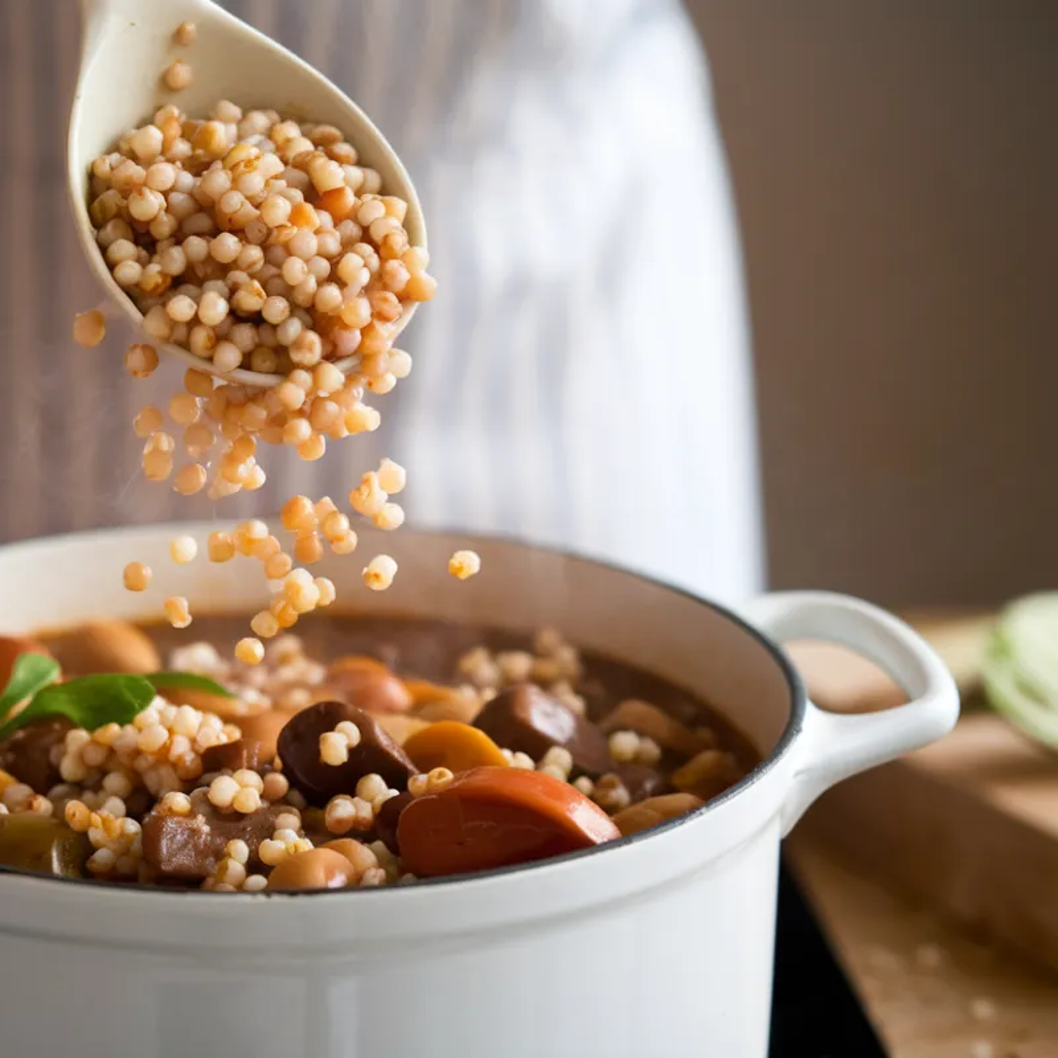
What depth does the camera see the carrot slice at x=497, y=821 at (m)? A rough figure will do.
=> 0.56
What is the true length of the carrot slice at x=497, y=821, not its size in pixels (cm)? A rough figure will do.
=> 5
